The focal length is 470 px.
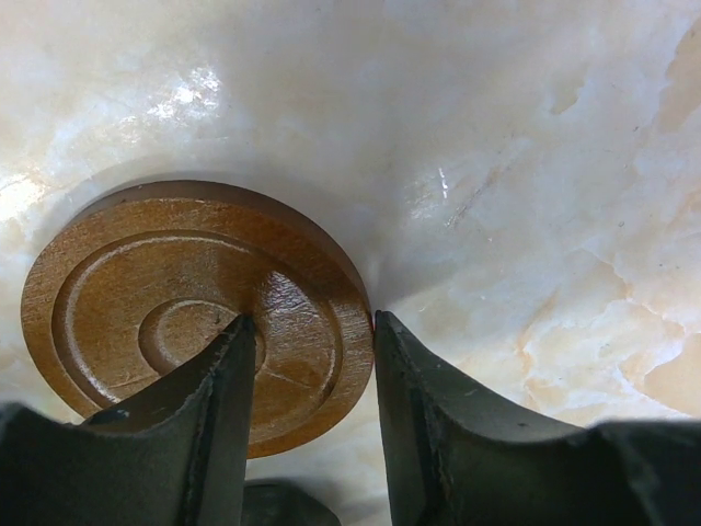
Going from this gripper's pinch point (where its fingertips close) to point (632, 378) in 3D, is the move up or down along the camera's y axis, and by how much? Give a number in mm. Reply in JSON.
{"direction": "down", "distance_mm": 22}

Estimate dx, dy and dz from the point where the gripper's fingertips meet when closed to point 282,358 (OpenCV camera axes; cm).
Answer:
(-1.1, 1.1, 0.2)

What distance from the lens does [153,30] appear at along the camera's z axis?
10.4 centimetres

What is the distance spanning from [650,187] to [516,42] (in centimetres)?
5.7

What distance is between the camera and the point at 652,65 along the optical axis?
0.378ft

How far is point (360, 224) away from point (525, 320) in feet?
0.213

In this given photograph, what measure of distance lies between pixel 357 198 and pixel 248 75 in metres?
0.042

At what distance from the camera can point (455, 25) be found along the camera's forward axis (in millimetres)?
108

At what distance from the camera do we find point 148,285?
0.441ft

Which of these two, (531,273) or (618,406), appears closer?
(531,273)

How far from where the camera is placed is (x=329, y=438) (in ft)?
0.611

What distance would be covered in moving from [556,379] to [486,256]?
6.2 centimetres

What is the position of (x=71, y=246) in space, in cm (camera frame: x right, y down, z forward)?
(-7.7, -0.5, 12.4)

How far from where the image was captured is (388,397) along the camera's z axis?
114mm

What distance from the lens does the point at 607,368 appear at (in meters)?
0.171

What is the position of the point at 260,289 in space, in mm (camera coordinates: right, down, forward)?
(-27, 8, 136)

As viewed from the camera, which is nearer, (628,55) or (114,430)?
(114,430)

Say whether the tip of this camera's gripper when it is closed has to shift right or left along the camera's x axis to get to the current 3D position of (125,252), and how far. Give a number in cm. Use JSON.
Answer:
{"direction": "left", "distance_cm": 5.1}

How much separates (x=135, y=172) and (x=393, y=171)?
6.9 cm

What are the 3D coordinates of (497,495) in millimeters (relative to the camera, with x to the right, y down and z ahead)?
(17, 27, 57)

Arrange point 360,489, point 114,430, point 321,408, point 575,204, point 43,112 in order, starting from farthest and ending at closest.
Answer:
point 360,489 > point 321,408 > point 575,204 > point 43,112 > point 114,430

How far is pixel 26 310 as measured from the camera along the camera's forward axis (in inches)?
5.29

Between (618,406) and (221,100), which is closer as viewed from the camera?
(221,100)

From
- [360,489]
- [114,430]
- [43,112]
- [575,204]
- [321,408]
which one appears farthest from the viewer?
[360,489]

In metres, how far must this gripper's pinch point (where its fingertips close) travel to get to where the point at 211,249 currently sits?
0.041

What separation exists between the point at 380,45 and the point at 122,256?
8.8 centimetres

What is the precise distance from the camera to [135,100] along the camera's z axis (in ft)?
0.367
